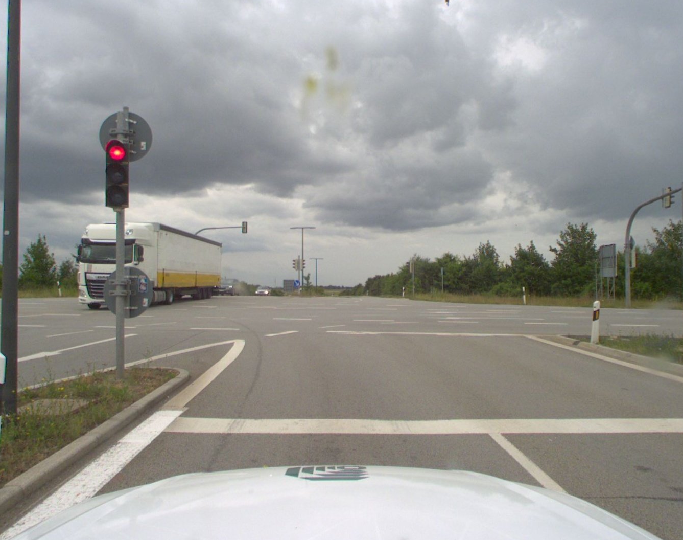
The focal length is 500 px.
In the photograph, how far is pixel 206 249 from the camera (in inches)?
1283

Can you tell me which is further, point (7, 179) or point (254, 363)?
point (254, 363)

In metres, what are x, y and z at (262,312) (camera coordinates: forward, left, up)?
(20.83, 3.40, -1.80)

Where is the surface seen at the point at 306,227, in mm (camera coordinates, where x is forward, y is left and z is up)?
(49233, 3596, 4140)

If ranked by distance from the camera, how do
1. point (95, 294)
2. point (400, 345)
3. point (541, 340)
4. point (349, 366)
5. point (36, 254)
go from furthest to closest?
point (36, 254), point (95, 294), point (541, 340), point (400, 345), point (349, 366)

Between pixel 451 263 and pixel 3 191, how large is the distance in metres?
48.2

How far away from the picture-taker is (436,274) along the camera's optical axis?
4867cm

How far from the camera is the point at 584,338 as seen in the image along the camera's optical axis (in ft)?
42.3

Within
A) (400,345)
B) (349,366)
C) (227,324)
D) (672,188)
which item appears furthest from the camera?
(672,188)

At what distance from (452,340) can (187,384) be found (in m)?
7.29

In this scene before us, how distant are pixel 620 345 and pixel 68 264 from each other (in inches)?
1797

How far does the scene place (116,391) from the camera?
227 inches

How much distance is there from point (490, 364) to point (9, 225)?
303 inches

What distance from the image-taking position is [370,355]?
1003cm

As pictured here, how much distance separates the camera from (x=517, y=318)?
19.6 metres

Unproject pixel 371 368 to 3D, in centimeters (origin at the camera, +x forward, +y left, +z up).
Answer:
(849, -49, -167)

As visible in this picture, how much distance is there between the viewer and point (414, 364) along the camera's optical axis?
9067 millimetres

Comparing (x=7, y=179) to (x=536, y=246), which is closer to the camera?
(x=7, y=179)

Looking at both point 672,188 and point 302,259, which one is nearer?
point 672,188

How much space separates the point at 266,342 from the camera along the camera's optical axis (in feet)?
37.6

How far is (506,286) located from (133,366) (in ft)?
131

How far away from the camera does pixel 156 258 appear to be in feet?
77.4

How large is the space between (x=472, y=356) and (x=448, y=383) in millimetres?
2774
